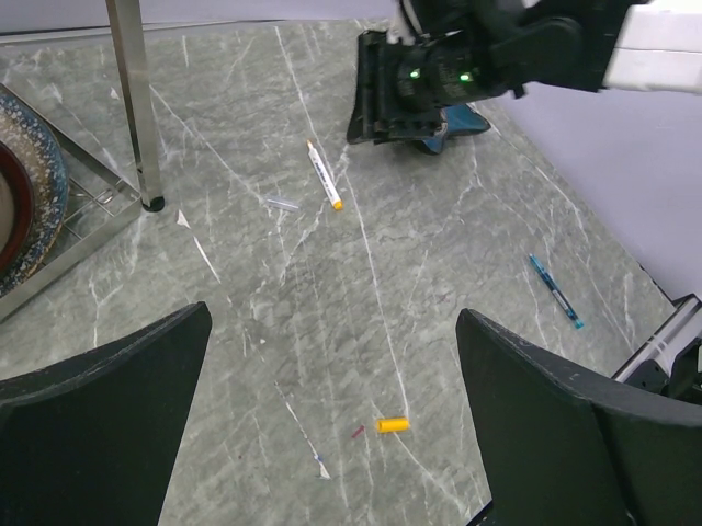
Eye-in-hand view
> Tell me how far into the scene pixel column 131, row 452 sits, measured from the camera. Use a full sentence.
Seen from the camera, pixel column 131, row 452 lies at a depth of 9.8 cm.
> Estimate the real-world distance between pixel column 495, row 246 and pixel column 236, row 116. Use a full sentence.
The distance from pixel column 495, row 246 to pixel column 236, row 116 is 39.3 cm.
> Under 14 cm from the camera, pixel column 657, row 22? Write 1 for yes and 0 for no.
0
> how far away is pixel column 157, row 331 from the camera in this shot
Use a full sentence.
The distance from the camera to pixel column 157, row 331 is 11.5 cm.
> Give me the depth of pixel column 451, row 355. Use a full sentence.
Pixel column 451, row 355 sits 49.7 cm from the camera.
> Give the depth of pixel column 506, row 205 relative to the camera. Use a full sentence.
Relative to the camera, pixel column 506, row 205 sits at a depth of 65.0 cm.
